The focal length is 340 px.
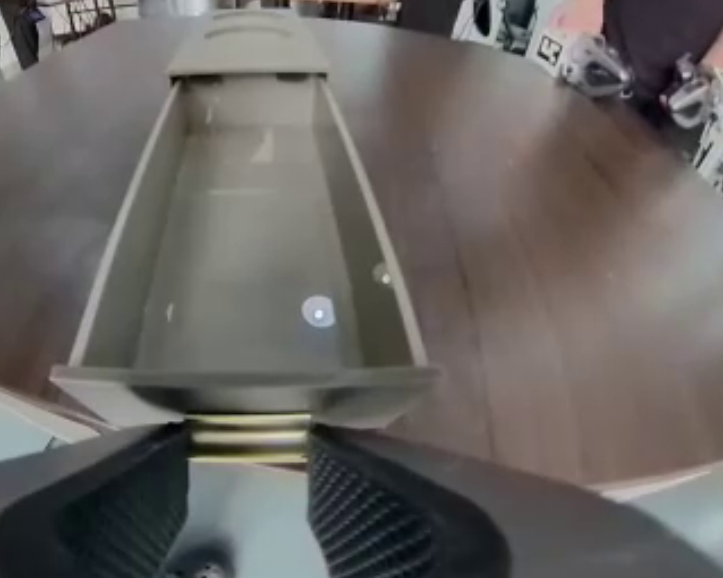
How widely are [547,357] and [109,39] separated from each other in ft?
2.458

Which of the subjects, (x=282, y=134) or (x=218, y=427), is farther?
(x=282, y=134)

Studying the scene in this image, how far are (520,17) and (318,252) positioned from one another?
721.4 centimetres

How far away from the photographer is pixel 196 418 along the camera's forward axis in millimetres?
93

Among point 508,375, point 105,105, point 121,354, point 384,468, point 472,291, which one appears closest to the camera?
point 384,468

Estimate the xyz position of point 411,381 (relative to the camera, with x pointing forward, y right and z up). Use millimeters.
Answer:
(99, 14, -26)

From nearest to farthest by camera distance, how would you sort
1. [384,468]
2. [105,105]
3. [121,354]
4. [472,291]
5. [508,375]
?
[384,468] → [121,354] → [508,375] → [472,291] → [105,105]

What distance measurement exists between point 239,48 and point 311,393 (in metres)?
0.232

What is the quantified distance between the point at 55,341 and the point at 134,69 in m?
0.403

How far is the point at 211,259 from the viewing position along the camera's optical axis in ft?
0.475

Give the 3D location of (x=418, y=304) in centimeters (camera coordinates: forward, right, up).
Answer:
(18.9, 3.0, -0.8)

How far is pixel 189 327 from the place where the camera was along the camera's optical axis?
0.423 feet

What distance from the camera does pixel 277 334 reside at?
5.49 inches

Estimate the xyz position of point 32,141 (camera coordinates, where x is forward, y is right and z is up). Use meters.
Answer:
(0.199, -0.291, 0.138)

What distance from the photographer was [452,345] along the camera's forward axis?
0.178 meters

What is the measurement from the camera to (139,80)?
0.986 ft

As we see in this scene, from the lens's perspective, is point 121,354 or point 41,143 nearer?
point 121,354

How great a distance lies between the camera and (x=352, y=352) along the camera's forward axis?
0.476 ft

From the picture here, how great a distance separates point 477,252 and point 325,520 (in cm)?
18.0

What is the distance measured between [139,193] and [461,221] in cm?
20.3

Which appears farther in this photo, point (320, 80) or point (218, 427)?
point (320, 80)

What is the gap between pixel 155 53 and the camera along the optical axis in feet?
1.209

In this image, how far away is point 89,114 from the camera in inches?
9.47
